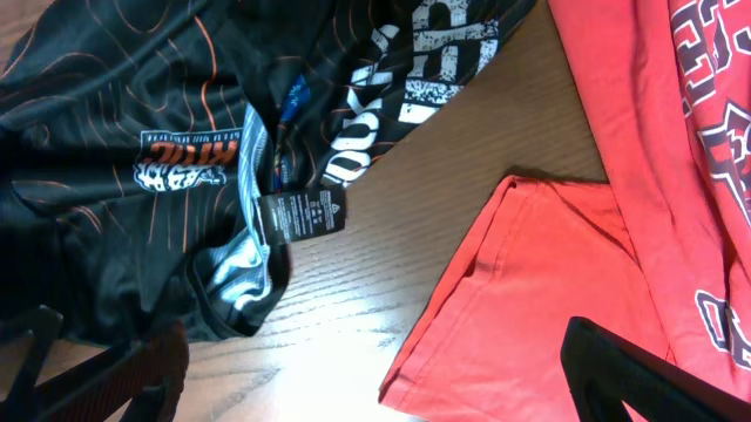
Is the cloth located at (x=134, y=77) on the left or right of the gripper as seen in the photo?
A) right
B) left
B)
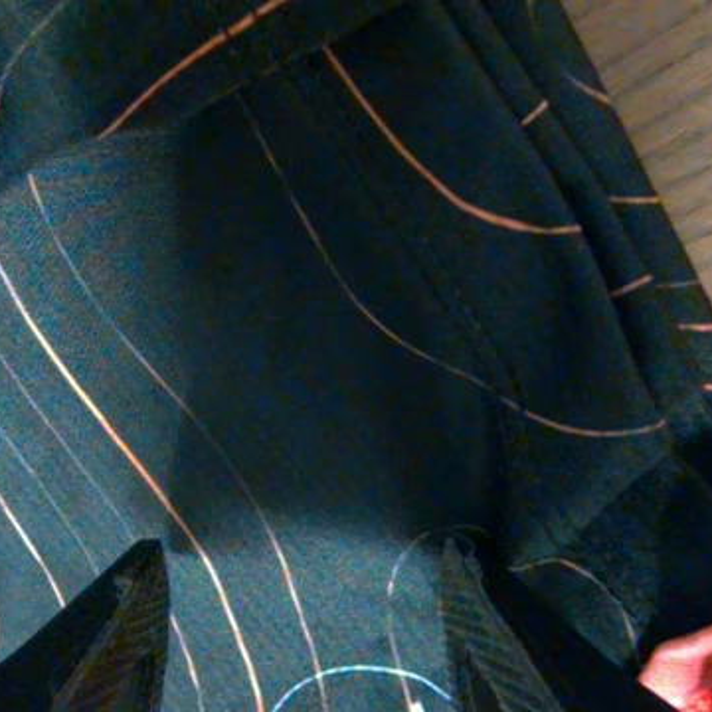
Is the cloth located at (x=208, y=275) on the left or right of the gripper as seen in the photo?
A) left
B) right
A)
